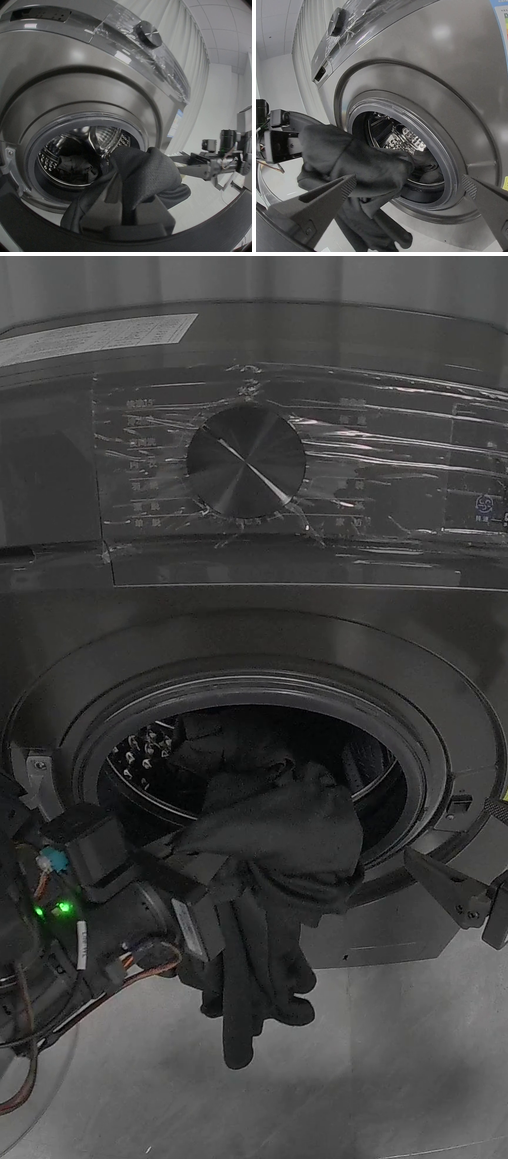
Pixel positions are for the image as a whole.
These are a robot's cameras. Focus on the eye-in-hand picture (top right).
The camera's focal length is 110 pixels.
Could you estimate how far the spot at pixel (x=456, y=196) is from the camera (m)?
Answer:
In camera coordinates, the spot at pixel (x=456, y=196) has a depth of 0.164 meters.
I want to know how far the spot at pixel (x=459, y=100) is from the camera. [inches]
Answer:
Measured from the camera, the spot at pixel (x=459, y=100) is 3.9 inches away.
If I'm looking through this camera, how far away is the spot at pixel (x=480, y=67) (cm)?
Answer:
The spot at pixel (x=480, y=67) sits 7.0 centimeters from the camera.
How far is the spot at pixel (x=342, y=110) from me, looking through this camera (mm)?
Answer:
From where the picture was taken, the spot at pixel (x=342, y=110) is about 325 millimeters away.
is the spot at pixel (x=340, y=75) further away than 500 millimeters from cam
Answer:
no
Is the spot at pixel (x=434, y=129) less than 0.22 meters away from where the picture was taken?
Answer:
yes
